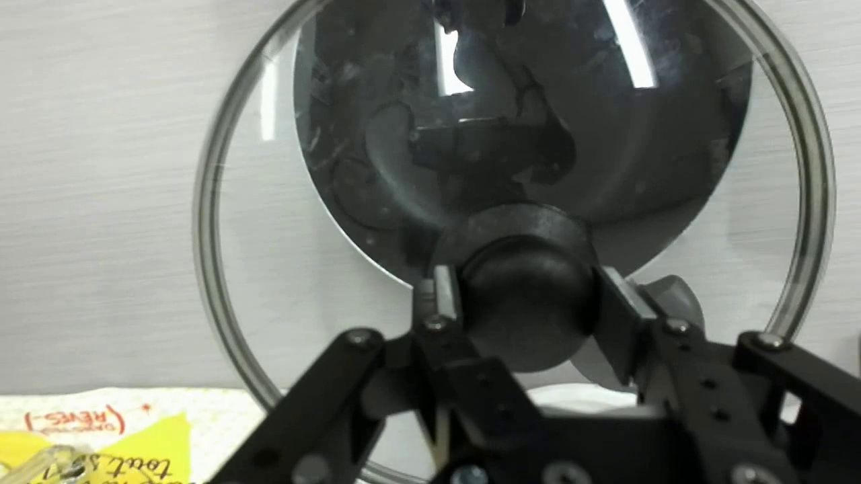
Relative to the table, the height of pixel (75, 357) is 0cm.
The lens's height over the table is 39cm.
